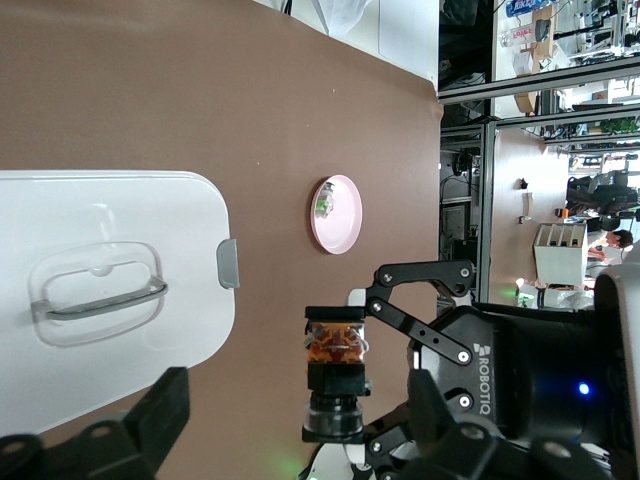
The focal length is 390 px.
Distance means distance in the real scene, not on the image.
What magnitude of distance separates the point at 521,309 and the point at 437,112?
4.044 ft

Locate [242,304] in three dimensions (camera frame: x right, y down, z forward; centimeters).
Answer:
(-15.0, 11.2, 72.0)

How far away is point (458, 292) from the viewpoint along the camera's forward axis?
0.696ft

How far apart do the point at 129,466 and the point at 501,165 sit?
74.82 inches

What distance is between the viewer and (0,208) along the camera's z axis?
322 millimetres

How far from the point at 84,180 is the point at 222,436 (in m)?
0.536

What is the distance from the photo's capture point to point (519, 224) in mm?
1988

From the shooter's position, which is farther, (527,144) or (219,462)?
(527,144)

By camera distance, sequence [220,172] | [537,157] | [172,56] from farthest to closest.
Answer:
[537,157], [220,172], [172,56]

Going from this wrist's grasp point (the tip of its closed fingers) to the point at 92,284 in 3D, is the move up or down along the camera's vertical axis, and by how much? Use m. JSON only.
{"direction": "up", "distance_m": 0.023}

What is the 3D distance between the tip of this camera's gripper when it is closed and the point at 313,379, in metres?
0.038

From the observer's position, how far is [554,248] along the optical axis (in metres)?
2.063

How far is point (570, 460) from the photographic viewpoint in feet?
0.304

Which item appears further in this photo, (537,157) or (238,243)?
(537,157)

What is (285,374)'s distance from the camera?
2.706ft

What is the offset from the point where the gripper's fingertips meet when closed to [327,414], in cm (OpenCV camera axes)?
(1.3, 2.3, 3.0)

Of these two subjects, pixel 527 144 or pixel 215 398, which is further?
pixel 527 144

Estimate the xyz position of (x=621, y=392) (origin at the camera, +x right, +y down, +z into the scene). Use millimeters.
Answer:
(128, 64, 165)

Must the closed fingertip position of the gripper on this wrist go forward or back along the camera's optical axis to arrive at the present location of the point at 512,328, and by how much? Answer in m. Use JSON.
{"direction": "forward", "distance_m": 0.034}

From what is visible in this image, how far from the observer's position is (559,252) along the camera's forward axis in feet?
6.734

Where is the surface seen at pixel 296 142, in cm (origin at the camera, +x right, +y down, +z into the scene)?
(-5.5, -21.0, 80.0)

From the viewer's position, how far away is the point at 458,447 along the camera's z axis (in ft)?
0.325

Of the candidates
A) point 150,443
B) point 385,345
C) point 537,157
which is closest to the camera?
point 150,443

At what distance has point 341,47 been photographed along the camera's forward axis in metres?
0.891

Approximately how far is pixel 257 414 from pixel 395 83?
91.8cm

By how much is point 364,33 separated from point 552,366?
3.198ft

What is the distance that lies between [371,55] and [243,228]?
597 millimetres
